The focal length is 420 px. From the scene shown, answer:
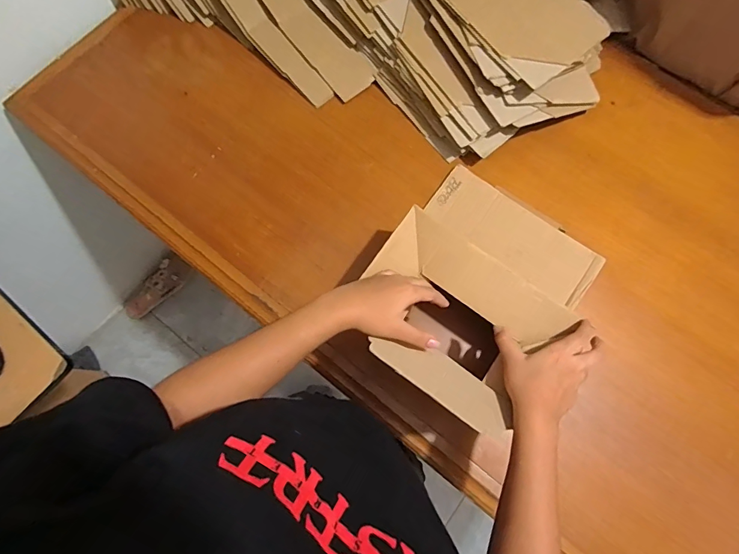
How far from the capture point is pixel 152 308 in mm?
1342

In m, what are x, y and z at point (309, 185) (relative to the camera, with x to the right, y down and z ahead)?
(-0.097, -0.147, 0.667)

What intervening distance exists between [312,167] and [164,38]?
363mm

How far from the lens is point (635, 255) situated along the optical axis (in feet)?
2.091

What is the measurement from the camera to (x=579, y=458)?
55.1 cm

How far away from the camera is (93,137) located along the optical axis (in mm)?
676

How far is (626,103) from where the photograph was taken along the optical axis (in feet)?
2.335

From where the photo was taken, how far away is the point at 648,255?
635 mm

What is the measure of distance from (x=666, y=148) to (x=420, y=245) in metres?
0.484

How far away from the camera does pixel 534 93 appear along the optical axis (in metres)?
0.628

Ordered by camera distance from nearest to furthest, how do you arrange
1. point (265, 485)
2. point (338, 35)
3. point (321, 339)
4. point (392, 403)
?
1. point (265, 485)
2. point (321, 339)
3. point (392, 403)
4. point (338, 35)

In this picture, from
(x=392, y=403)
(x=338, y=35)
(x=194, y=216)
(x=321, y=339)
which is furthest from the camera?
(x=338, y=35)

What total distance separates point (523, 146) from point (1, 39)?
863 mm

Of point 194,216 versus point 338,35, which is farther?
point 338,35

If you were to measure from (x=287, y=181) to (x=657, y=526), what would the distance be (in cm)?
69.7

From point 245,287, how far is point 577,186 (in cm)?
55.3

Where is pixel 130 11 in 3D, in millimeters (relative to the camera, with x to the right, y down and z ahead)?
(-426, -474, 741)

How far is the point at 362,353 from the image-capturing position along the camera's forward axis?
58.2 cm

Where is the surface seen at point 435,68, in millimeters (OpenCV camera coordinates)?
(101, -316, 631)

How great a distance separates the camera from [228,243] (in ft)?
2.041

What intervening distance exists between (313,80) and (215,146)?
0.198 meters

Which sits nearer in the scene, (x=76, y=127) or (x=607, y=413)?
(x=607, y=413)

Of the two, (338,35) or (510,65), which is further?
(338,35)
